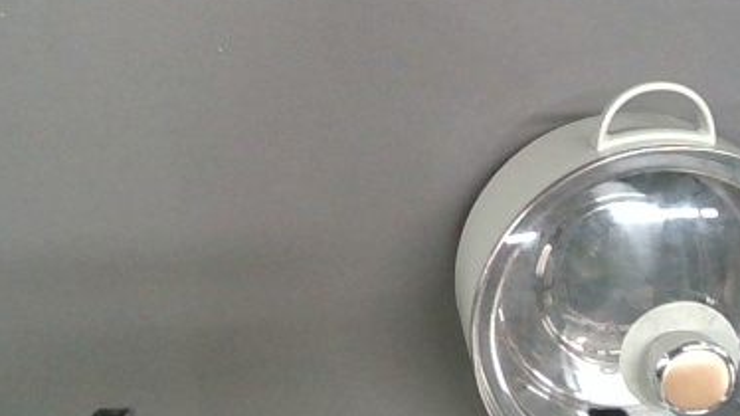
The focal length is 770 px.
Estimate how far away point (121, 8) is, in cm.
56.4
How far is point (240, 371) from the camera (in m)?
0.62
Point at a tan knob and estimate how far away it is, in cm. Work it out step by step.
Location: (697, 371)
Endpoints: (657, 378), (733, 378)
Size in pixels = 733 − 657 = 76 px
Actual size ≈ 4.2 cm
Distance from the camera = focal length × actual size / size in pixels = 770 × 4.2 / 76 = 42.6 cm
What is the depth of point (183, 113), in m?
0.58
